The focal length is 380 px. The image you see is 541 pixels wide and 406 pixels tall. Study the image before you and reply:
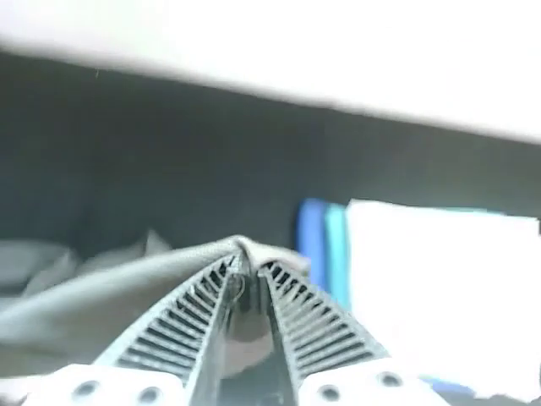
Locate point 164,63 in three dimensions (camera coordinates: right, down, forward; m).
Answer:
(-0.130, -0.170, 0.493)

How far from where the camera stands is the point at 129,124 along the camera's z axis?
0.44 meters

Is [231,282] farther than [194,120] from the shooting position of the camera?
No

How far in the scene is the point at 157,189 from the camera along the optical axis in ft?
1.30

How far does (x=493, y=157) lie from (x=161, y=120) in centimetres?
41.2

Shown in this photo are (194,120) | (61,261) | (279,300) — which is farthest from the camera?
(194,120)

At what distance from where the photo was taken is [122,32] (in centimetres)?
46.5

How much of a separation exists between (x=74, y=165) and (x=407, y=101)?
40.1 cm

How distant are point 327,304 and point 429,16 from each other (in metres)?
0.41

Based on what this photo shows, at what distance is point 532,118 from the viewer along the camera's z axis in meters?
0.49

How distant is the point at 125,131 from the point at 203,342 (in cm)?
38.4

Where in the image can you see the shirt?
[101,296]

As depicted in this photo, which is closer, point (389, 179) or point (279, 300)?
point (279, 300)

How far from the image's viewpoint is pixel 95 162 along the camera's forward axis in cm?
40.4

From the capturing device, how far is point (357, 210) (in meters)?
0.42

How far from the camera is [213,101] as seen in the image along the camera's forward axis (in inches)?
18.54

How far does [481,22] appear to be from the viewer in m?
0.41

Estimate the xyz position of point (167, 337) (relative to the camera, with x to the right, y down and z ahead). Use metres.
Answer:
(-0.023, 0.033, 0.091)
